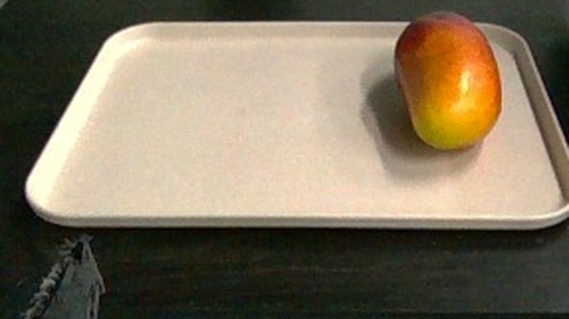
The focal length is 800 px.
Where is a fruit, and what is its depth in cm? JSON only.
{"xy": [443, 56], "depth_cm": 46.3}
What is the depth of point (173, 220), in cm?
41.8
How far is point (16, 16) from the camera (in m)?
0.643
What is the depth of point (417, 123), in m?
0.453
